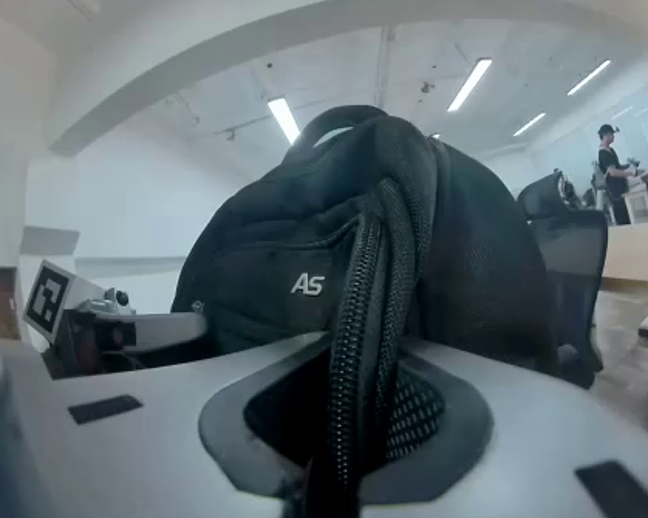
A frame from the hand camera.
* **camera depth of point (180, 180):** 2.9 meters
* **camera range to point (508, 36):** 1.8 meters
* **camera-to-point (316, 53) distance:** 2.1 meters
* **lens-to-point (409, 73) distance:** 2.7 meters
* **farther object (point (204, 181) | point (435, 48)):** point (204, 181)
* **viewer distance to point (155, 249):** 2.6 meters
